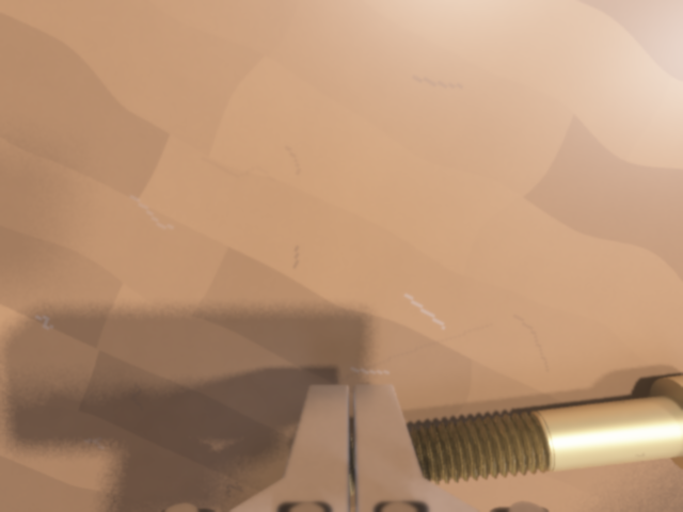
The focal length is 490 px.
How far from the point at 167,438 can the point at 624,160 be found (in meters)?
0.112

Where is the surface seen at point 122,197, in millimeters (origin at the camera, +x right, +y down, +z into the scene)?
(-43, -11, 96)

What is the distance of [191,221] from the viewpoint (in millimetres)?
97

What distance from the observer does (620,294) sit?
10.2cm

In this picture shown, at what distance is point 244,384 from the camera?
106 mm

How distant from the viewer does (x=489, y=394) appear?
107mm

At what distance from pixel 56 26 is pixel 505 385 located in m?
0.113

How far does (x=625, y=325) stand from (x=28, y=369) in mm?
128

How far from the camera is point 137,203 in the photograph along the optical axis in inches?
3.78

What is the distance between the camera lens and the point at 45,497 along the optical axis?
11.3 centimetres

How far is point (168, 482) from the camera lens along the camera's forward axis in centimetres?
11.2

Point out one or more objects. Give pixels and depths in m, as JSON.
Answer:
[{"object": "bolt", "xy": [554, 438], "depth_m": 0.095}]

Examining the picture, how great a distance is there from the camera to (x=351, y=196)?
0.315 ft

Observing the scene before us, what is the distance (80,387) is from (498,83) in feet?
0.348

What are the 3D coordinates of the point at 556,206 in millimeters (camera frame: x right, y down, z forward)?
(43, -10, 97)
